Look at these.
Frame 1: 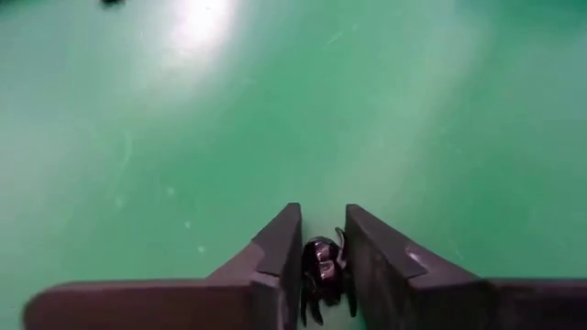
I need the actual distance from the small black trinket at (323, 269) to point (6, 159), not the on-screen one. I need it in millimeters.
141 mm
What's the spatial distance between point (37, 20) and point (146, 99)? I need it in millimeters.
111 mm
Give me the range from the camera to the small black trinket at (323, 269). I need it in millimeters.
101 mm
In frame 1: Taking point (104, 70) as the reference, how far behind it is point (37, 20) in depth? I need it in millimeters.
26 mm
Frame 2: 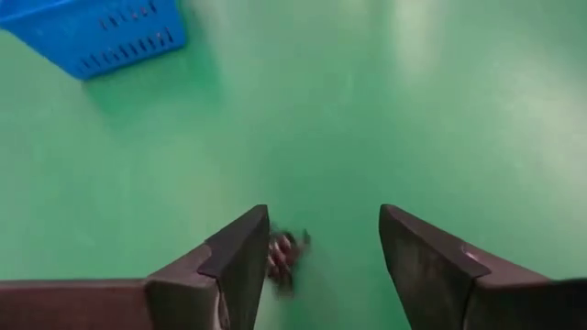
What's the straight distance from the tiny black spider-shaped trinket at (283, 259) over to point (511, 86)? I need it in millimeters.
165 mm
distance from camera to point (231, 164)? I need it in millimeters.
169 mm
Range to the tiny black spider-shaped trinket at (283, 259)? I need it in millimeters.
132 mm
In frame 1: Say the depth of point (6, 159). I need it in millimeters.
126 mm
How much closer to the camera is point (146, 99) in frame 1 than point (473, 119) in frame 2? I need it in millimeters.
23 mm
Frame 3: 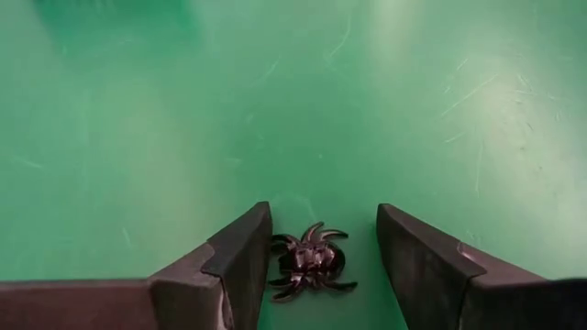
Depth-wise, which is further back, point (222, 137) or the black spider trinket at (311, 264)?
point (222, 137)
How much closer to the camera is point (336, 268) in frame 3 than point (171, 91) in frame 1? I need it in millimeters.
43 mm
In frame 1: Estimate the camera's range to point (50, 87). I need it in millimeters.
149 mm
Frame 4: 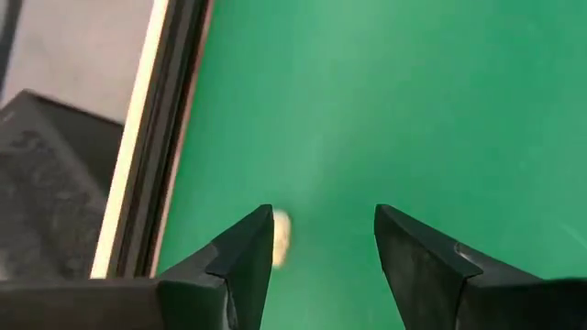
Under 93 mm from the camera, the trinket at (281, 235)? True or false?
false
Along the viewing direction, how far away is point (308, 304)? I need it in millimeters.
188 mm
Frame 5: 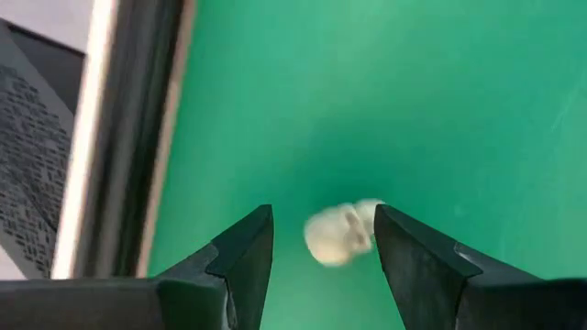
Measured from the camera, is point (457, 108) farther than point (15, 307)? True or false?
true
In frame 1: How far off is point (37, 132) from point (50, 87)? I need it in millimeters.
30 mm
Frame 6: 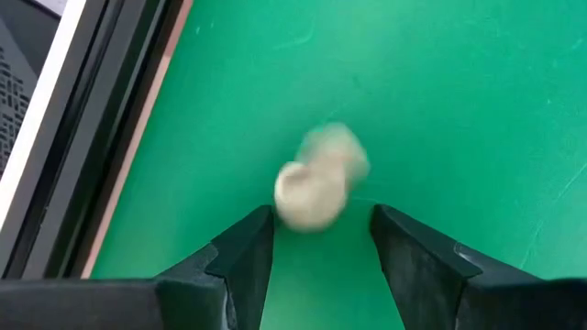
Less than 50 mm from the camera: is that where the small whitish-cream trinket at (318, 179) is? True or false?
false
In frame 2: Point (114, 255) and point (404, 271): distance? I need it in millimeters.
136 mm
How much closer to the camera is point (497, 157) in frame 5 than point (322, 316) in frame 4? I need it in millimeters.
75 mm
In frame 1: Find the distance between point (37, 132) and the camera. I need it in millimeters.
133 mm
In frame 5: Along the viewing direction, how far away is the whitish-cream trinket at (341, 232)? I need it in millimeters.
112 mm
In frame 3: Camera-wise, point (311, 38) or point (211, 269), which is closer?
point (211, 269)
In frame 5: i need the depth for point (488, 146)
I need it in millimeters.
111 mm
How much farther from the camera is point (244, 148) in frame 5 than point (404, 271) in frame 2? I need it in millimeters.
41 mm
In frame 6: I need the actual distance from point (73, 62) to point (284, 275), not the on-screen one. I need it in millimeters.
106 mm
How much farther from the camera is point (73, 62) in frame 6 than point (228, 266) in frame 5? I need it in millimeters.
38 mm
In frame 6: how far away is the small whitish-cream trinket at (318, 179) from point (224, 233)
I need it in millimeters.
37 mm
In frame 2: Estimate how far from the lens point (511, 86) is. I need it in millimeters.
174 mm
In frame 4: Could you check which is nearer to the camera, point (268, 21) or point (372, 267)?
point (372, 267)
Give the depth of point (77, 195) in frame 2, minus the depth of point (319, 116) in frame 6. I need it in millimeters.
65 mm
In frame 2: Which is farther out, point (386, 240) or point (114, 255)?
point (114, 255)
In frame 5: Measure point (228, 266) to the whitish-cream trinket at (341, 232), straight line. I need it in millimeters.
58 mm
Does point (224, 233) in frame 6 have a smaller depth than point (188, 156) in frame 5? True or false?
true
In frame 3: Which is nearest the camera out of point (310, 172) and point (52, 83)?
point (310, 172)
